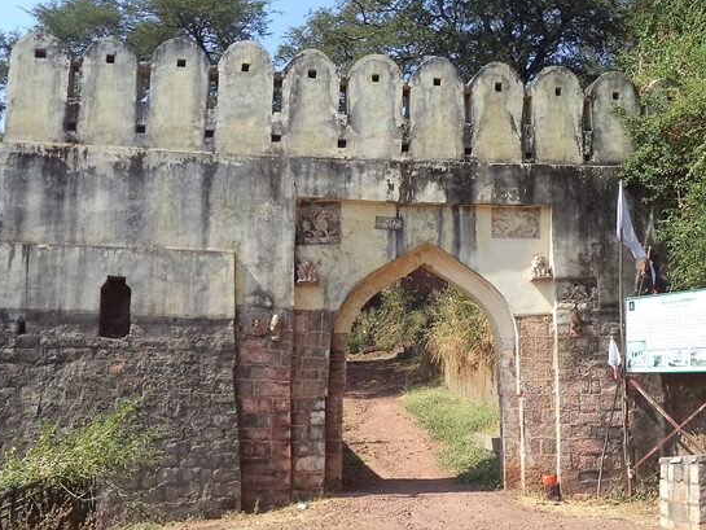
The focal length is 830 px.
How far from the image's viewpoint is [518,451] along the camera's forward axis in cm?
900

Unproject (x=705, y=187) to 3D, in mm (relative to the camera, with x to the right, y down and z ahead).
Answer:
(3398, -750, 7816)

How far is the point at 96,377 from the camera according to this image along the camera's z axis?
27.3 feet

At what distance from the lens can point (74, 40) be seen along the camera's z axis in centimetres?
2172

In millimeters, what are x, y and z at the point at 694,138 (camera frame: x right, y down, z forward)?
(3559, -1322, 8442)

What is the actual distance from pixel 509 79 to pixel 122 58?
14.0ft

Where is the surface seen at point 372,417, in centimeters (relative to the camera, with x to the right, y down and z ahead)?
(38, 298, 1617)

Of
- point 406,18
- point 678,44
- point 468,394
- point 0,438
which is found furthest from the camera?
point 406,18

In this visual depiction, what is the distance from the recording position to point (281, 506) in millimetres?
8456

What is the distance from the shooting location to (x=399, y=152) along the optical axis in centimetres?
908

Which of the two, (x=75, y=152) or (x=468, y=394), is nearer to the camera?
(x=75, y=152)

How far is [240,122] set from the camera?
8.95m

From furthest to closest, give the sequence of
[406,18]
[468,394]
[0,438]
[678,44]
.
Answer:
[406,18] > [468,394] > [678,44] > [0,438]

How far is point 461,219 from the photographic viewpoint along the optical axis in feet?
29.9

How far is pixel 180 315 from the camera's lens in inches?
336

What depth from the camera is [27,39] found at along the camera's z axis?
29.5ft

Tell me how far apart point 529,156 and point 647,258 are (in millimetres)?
1730

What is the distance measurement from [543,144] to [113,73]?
474cm

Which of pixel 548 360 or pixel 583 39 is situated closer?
pixel 548 360

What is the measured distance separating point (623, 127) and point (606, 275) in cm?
173

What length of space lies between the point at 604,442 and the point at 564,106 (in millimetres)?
3776

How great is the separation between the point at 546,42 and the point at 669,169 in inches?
376

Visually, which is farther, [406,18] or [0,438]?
[406,18]
